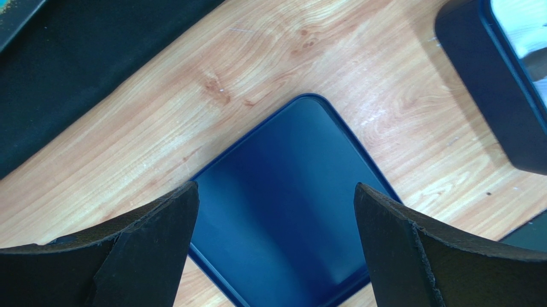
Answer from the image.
**What forward distance along the gripper's pointing direction separates the fingertips from the blue lid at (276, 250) (mm)? Number only.**
22

